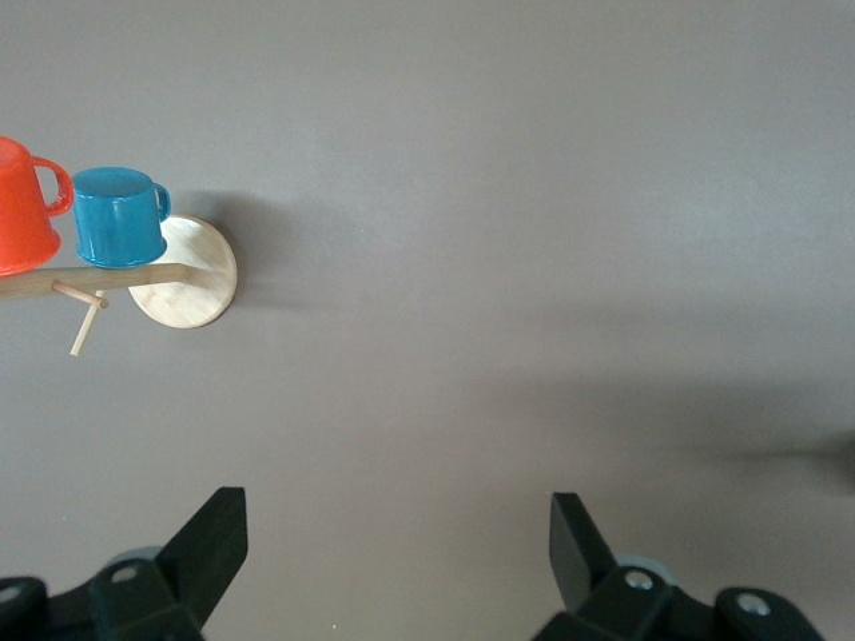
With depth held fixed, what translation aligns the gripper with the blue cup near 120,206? left 10.2 in, up 5.5 in
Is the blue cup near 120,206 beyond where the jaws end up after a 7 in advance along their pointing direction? yep
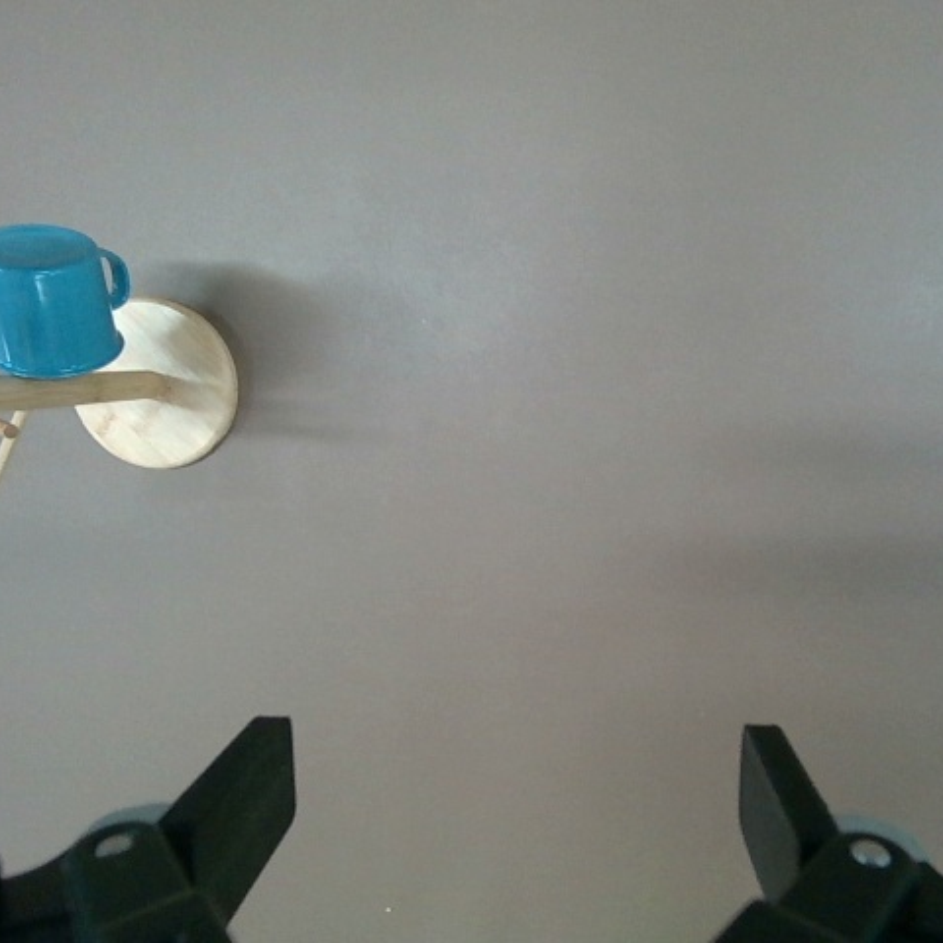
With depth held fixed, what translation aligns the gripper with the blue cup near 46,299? left 11.4 in, up 5.6 in
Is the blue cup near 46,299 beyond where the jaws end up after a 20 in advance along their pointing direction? nope
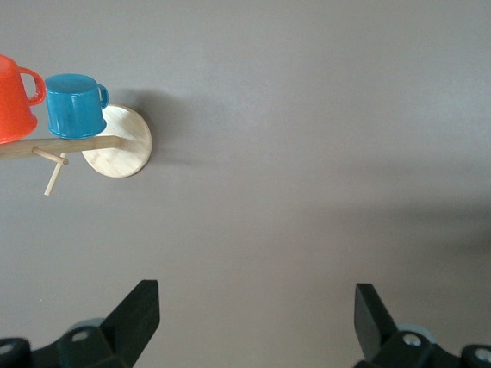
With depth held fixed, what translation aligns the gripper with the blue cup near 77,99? left 10.2 in, up 5.5 in
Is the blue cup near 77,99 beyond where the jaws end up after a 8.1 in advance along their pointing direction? yep
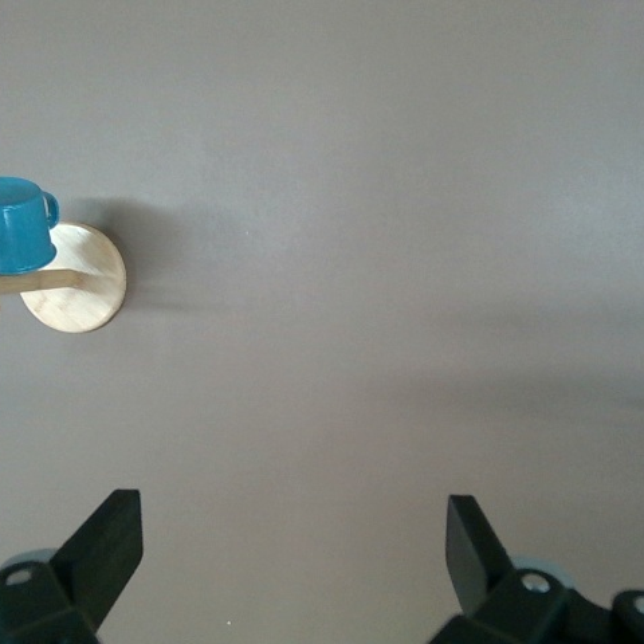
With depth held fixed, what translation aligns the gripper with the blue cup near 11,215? left 10.8 in, up 5.4 in
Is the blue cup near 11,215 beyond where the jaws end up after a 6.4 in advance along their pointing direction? yep
